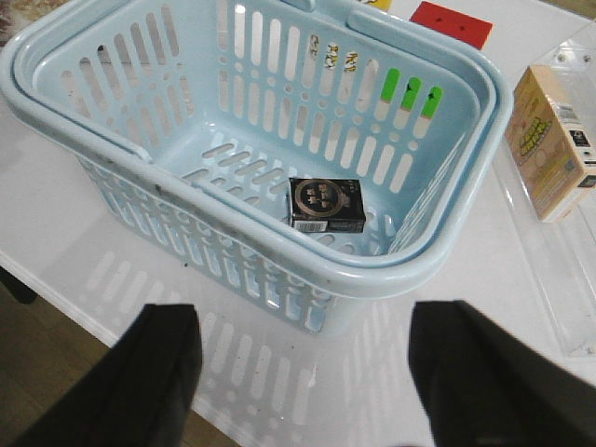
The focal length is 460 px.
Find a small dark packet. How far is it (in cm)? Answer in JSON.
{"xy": [326, 205], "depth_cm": 43.8}
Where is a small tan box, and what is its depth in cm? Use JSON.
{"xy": [553, 151], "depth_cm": 46.2}
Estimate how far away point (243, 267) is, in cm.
34.1
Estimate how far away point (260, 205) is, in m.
0.467
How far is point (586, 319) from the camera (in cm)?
43.2
